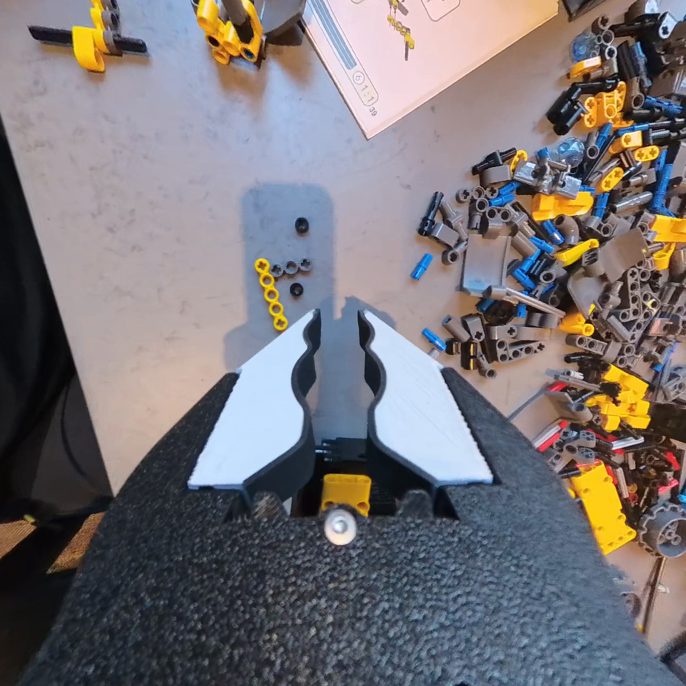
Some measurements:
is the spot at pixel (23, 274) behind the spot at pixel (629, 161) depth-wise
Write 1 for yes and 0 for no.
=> 1
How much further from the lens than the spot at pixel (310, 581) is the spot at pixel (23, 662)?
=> about 0.161 metres
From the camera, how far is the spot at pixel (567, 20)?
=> about 0.159 metres
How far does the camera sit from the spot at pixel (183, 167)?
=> about 0.147 metres
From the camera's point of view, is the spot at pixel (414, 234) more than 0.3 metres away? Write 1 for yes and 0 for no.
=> 0
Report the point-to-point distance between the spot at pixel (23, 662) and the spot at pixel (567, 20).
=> about 0.540 metres
